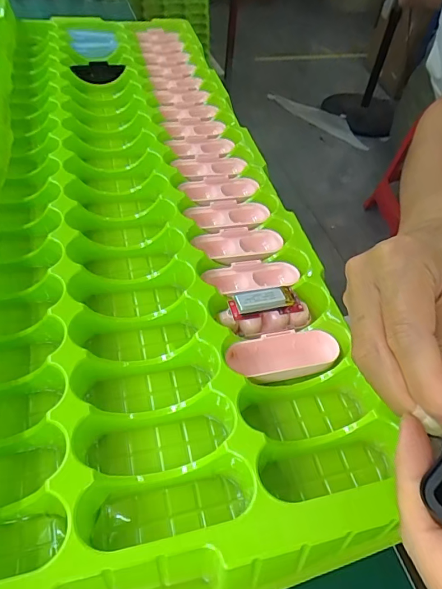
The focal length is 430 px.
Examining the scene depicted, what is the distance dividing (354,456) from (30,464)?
0.512 ft

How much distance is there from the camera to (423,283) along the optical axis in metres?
0.18

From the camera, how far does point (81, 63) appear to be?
1.406 ft

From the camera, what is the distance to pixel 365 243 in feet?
4.71

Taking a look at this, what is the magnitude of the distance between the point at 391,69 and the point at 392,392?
2013 millimetres

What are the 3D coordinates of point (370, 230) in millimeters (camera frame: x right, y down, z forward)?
(494, -210, 1421)

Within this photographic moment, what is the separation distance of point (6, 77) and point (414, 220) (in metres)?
0.35

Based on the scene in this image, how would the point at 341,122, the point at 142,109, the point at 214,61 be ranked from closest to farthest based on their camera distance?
the point at 142,109, the point at 214,61, the point at 341,122

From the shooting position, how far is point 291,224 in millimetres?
292

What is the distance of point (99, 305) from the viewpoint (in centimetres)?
26.9

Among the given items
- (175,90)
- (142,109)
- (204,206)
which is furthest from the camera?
(175,90)

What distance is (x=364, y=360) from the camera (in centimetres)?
18.5

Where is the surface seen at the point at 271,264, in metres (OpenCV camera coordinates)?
(0.033, -0.020, 0.281)

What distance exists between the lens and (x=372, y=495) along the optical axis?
179mm

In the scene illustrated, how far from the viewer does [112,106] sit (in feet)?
1.32

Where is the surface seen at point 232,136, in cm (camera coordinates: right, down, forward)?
(1.0, -13.5, 36.6)

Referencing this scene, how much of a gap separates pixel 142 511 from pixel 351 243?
1339 millimetres

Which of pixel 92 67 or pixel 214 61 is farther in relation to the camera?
pixel 214 61

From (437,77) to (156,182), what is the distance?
3.257ft

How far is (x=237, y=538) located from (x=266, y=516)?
0.01 m

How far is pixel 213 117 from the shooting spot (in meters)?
0.39

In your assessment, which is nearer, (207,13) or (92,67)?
(92,67)

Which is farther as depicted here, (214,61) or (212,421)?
(214,61)
